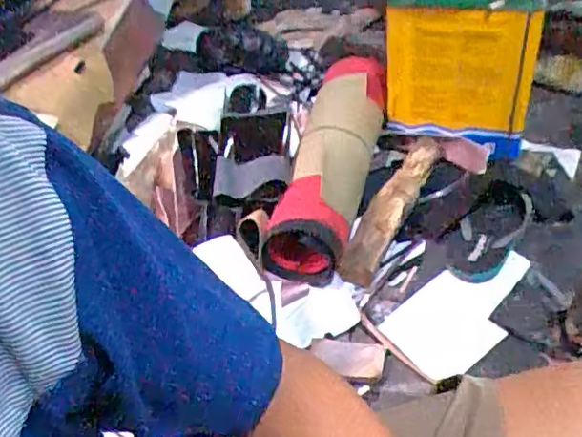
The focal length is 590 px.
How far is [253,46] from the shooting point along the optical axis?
137.7cm

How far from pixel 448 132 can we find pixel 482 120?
0.14m

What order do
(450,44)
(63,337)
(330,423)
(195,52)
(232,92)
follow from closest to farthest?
(63,337)
(330,423)
(450,44)
(232,92)
(195,52)

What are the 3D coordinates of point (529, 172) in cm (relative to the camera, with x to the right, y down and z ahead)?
(38.8, -7.5, 96.9)

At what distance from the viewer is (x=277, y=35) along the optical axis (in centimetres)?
132.5

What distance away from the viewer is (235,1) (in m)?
1.44

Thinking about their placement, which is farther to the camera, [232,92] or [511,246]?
[232,92]

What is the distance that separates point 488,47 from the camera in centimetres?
89.2

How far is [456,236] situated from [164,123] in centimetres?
54.9

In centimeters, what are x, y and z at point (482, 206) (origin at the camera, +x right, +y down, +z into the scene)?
(29.6, -1.8, 91.8)

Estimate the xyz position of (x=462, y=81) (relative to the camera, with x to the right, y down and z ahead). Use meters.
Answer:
(0.289, -0.231, 1.003)

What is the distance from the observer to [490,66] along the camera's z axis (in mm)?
952

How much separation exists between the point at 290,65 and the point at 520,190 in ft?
2.10

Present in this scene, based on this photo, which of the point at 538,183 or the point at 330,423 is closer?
the point at 330,423

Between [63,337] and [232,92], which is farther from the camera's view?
[232,92]

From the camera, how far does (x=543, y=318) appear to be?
781 millimetres

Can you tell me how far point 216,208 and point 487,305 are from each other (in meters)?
0.41

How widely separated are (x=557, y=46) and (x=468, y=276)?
51.2 centimetres

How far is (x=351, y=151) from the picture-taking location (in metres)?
1.07

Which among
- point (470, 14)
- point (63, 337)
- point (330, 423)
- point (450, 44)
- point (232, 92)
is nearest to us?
point (63, 337)

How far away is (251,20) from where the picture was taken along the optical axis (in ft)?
4.49

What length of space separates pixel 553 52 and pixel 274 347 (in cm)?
101.4
